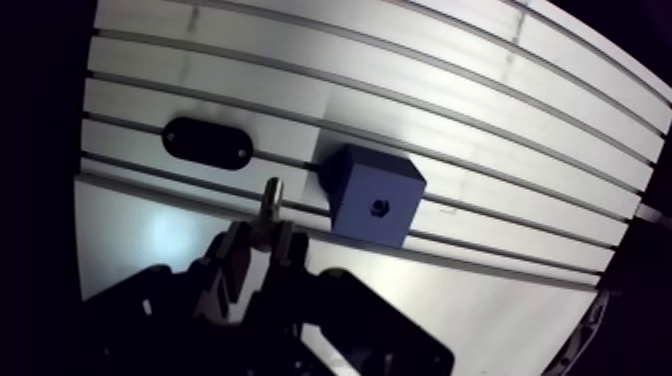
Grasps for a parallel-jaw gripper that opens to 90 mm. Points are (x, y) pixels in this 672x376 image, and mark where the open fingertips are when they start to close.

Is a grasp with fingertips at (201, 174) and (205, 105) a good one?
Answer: Yes

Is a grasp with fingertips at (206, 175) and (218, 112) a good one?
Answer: Yes

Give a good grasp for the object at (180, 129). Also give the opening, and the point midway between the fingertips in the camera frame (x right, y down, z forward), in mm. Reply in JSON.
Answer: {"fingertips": [[200, 171], [217, 110]], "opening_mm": 72, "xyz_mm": [-134, -62, 398]}

